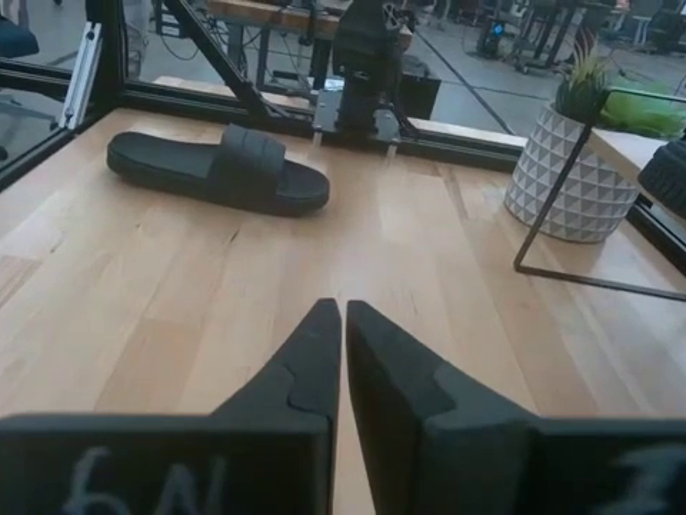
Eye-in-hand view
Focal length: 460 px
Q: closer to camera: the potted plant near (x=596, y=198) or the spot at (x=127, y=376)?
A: the spot at (x=127, y=376)
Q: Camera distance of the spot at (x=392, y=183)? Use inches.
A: ~23.4 inches
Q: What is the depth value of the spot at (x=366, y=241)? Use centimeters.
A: ~46.8 centimeters
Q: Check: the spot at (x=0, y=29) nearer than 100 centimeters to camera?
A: no
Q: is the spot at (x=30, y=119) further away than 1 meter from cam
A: yes
